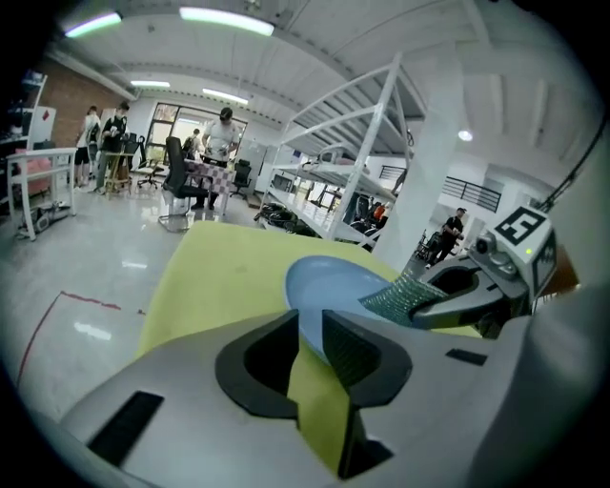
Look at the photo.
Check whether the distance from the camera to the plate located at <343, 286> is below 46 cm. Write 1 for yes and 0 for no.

1

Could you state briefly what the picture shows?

The picture shows a wide-angle view of two robotic grippers at a yellow-green table in a spacious workshop, with people in the background.

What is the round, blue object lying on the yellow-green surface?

It is a plate.

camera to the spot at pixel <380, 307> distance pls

around 14.9 cm

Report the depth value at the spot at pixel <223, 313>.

around 14.4 cm

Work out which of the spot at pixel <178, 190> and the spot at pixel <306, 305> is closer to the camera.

the spot at pixel <306, 305>

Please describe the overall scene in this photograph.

A gripper with dark jaws is in the foreground, facing a yellow-green tabletop, while a second gripper at the right holds a green, textured item over a blue dish. Behind them is a large indoor workspace with white metal shelving, chairs, tables and several people standing. Bright ceiling lights illuminate the room, and the floor is pale and shiny.

